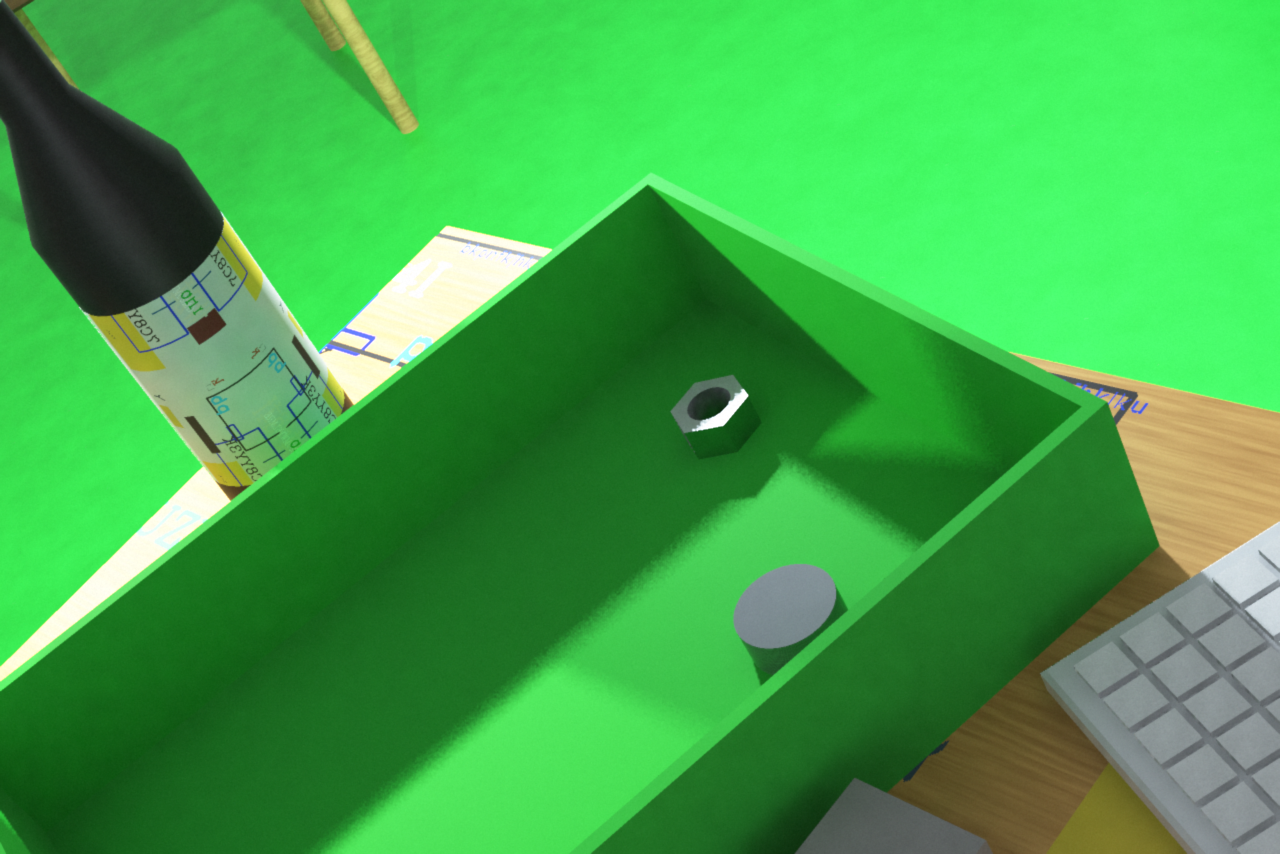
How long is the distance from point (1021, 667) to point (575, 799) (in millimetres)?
175

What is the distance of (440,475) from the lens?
89.6cm

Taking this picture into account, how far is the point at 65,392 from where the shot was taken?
8.534ft

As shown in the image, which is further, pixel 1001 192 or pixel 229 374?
pixel 1001 192

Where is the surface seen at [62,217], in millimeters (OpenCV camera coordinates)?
(-245, -89, 827)

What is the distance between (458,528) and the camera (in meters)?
0.891

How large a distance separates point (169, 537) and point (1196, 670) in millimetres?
544

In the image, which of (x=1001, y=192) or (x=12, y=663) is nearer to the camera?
(x=12, y=663)

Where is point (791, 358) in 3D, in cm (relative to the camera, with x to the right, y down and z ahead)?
(6.8, -3.1, 88.0)

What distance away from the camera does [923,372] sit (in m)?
0.774

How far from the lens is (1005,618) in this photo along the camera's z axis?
68.5cm

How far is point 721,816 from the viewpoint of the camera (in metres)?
0.646

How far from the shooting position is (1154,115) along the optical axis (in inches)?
80.88

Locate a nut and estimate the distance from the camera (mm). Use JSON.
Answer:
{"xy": [716, 417], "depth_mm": 843}

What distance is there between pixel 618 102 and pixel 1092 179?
0.745 meters

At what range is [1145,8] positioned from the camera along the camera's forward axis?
2204 mm

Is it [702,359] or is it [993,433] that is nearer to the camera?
[993,433]

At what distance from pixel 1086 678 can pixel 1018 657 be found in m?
0.037
